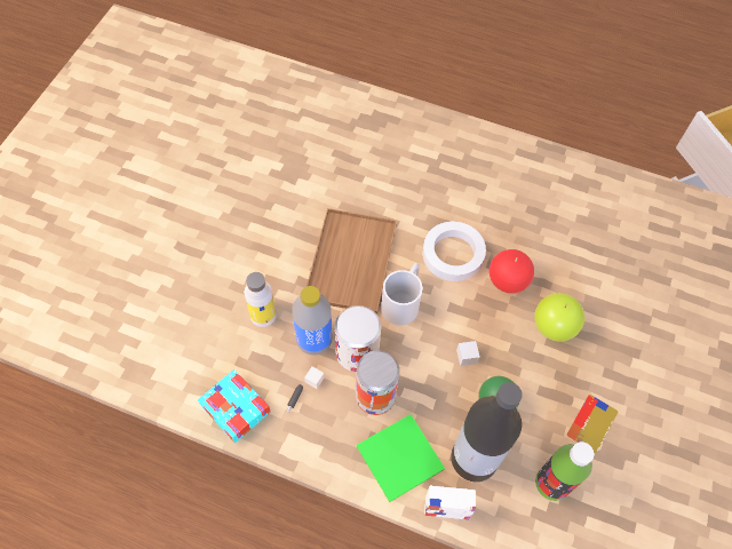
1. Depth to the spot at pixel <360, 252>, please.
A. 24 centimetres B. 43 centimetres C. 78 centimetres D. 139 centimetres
D
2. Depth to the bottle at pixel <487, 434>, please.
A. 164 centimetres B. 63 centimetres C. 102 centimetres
C
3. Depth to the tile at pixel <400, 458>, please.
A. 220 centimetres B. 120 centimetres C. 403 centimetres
B
